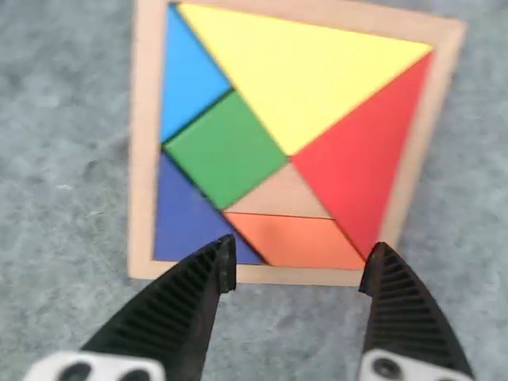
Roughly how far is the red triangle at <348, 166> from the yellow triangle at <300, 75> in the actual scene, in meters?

0.050 meters

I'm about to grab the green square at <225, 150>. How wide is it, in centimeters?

4.0 centimeters

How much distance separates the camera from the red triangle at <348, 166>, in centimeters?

17.5 centimeters

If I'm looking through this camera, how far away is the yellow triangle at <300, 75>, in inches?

6.1 inches

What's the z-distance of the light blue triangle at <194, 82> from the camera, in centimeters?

14.9 centimeters

